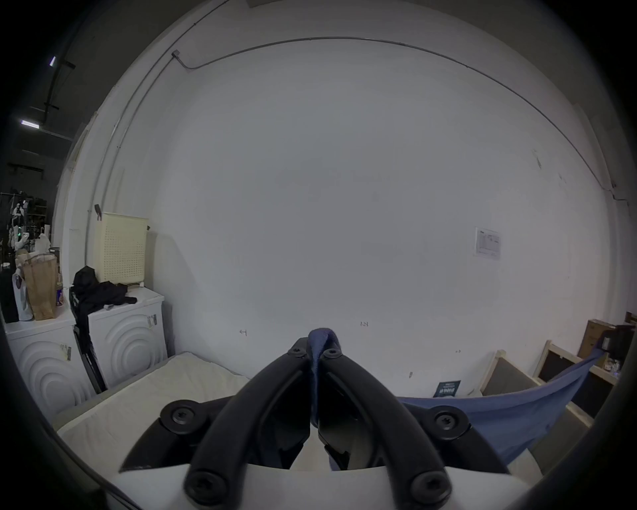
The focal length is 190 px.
The surface at (372, 250) — depth in cm? Format: JSON
Answer: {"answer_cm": 86.8}
Please tell me the depth of the surface at (445, 192) as seen from the camera. Answer in cm. Format: JSON
Answer: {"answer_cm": 80.8}
Camera-to-surface at (334, 134) range in cm? Format: JSON
Answer: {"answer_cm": 88.0}
What is the true 3D distance from the surface at (296, 273) to the surface at (221, 132) in cm? Format: JSON
Answer: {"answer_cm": 106.2}
